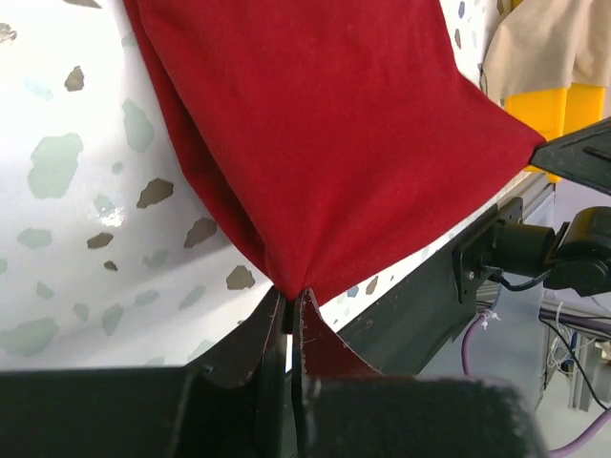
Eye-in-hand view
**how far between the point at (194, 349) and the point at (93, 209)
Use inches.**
4 inches

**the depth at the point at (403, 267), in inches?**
13 inches

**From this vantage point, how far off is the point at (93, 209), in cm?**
15 centimeters

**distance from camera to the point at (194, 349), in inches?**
8 inches

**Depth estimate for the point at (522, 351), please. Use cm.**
67 centimeters

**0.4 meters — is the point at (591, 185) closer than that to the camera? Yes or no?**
yes

